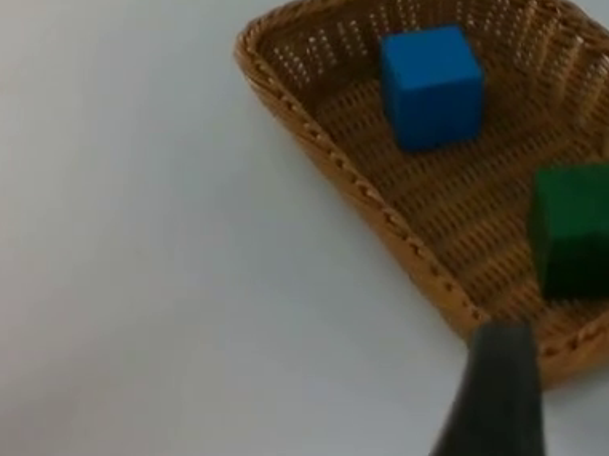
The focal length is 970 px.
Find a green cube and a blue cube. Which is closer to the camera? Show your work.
Green cube: pixel (587, 226), depth ≈ 46.9 cm
Blue cube: pixel (432, 77), depth ≈ 54.9 cm
Comparison: 46.9 < 54.9
Answer: green cube
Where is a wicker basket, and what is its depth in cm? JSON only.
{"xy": [574, 95], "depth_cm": 59.2}
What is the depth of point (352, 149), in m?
0.58
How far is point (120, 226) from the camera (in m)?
0.55
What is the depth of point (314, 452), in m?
0.45
